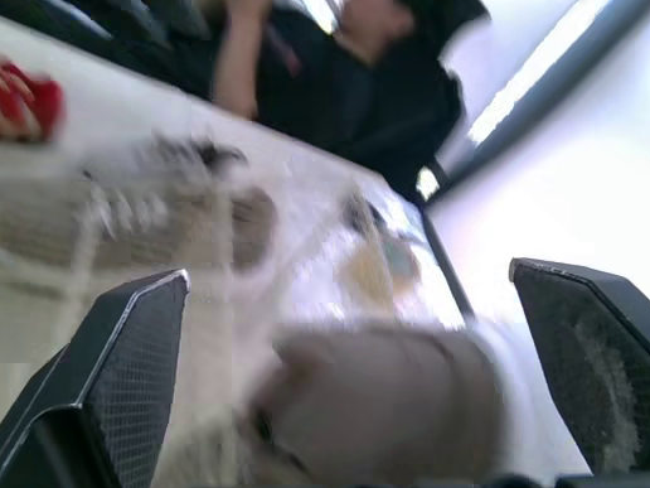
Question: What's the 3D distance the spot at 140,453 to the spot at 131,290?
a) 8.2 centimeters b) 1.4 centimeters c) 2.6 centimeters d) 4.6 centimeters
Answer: c

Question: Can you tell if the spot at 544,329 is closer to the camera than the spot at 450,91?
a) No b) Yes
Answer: b

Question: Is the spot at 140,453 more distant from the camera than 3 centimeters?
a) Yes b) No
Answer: a

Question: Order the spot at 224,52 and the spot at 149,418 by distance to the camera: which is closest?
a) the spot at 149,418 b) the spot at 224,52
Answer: a

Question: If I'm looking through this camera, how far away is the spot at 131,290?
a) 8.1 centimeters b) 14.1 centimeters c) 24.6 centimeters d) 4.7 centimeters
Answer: a

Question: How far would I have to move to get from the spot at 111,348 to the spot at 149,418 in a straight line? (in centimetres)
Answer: 1.8 centimeters.

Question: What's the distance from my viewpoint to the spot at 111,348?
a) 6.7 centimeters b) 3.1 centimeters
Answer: a

